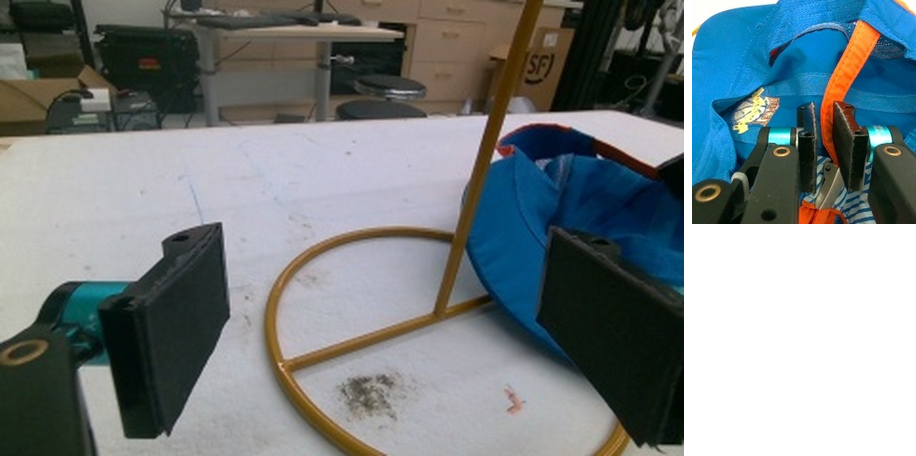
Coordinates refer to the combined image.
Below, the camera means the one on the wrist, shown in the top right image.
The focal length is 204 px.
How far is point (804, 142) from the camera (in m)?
0.08
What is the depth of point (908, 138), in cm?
9.0
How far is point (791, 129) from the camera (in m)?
0.09
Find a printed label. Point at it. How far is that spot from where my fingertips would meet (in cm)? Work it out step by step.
Where the fingertips would meet: at (819, 123), depth ≈ 11.2 cm
Printed label: at (751, 112), depth ≈ 17.7 cm
Forward = object depth − fingertip depth = 17.7 − 11.2 = 6.5 cm
Right of the fingertips ≈ -5.4 cm
Down from the fingertips ≈ -0.6 cm
Distance = √(forward² + right² + down²) = √(6.5² + (-5.4)² + (-0.6)²) = 8.5 cm
